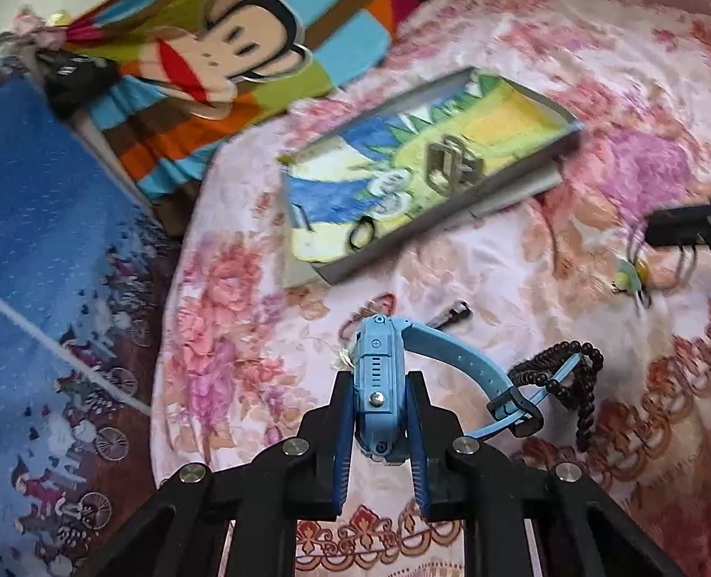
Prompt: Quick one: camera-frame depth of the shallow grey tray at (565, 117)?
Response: 31.0 centimeters

